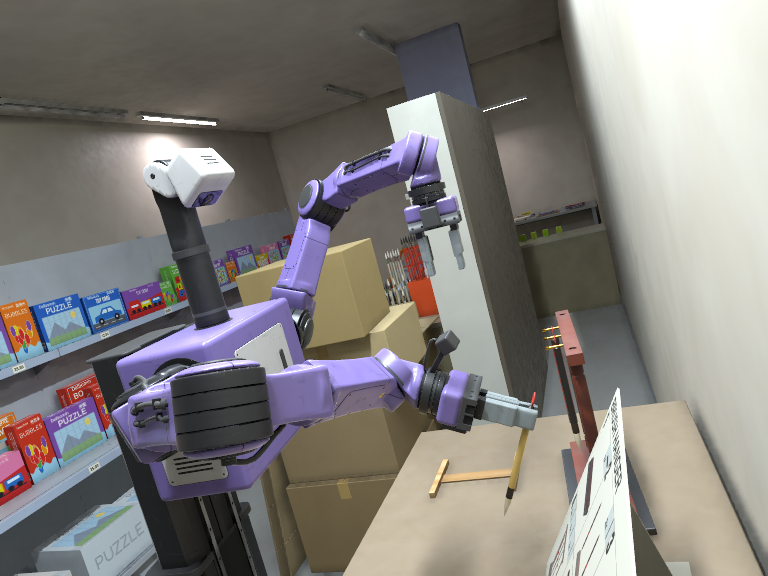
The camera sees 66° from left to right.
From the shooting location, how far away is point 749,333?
0.61 metres

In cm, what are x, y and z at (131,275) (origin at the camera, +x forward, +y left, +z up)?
(360.4, 153.3, 7.6)

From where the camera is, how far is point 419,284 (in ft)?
11.00

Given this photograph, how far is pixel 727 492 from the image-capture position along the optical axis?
1.05 m

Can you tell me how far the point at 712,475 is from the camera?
1.00 metres

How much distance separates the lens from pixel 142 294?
137.17 inches

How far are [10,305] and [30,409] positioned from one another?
511 mm

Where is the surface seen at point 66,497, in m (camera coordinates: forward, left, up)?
(2.905, 1.554, -1.025)

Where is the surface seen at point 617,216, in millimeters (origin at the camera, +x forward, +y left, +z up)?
(2858, -1125, 344)

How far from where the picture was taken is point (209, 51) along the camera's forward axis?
13.623 feet

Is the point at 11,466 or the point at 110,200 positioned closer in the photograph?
the point at 11,466

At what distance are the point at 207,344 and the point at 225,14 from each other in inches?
128.37

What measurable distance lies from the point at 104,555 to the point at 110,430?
641 millimetres

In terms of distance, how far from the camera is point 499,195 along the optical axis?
3531mm

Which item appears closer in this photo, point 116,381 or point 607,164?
point 116,381

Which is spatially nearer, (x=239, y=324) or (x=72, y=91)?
(x=239, y=324)

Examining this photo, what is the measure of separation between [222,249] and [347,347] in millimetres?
2630

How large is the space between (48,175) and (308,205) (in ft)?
13.60

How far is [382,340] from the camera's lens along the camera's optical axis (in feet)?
7.08

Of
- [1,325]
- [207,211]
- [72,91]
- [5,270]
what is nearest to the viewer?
[1,325]

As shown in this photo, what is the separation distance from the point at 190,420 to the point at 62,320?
2.79 metres

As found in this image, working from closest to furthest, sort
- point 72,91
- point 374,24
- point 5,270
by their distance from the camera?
point 5,270 < point 72,91 < point 374,24

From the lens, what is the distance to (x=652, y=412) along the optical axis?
128.9 centimetres
